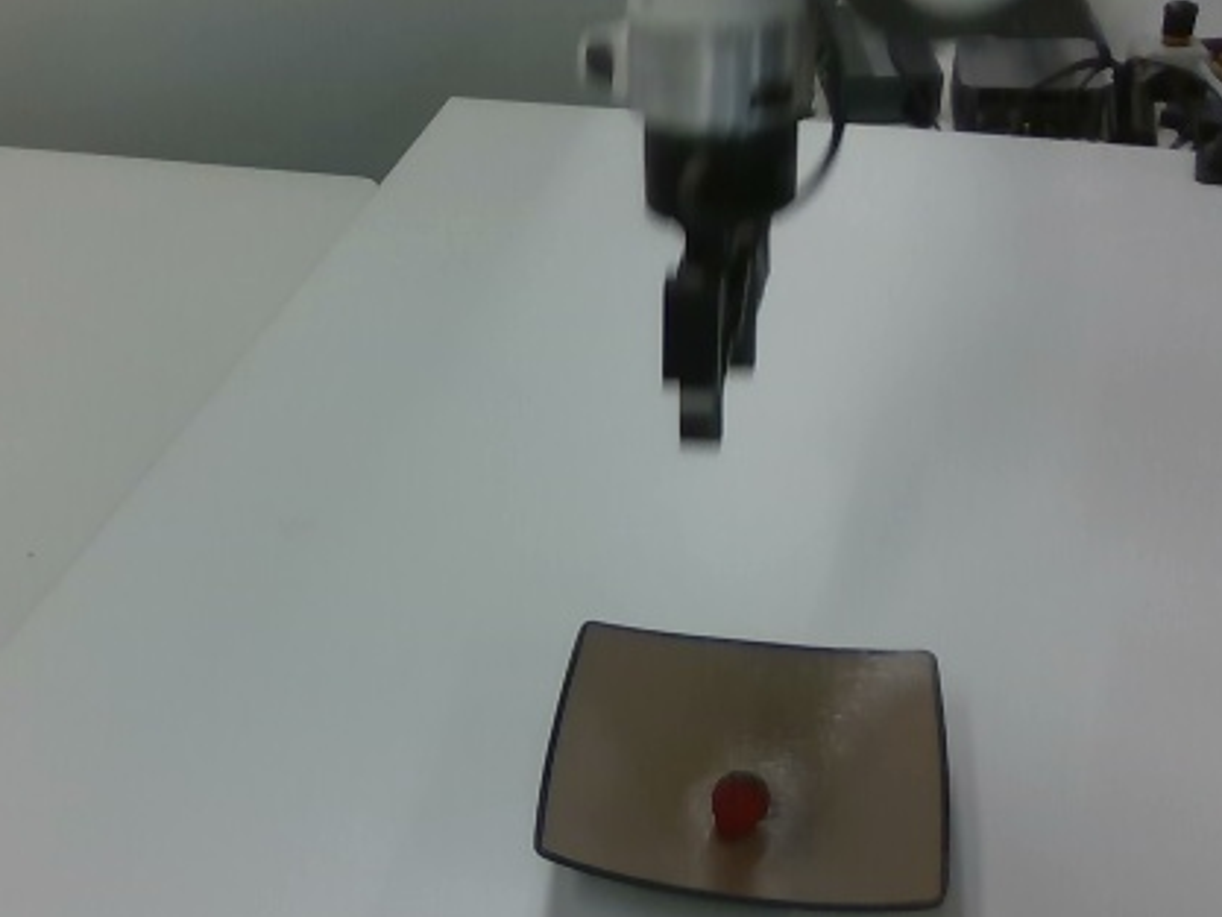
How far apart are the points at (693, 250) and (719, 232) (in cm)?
1.6
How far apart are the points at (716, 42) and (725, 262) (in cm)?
11.1
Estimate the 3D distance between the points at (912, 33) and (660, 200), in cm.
16.9
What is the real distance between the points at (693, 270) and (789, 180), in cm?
6.6
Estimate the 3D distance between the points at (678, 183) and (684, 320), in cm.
6.7
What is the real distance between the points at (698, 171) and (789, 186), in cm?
5.1
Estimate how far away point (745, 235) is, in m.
0.923
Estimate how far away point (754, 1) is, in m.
0.812
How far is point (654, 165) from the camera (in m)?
0.881
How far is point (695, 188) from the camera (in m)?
0.869
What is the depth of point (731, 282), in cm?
90.1
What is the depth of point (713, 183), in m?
0.865
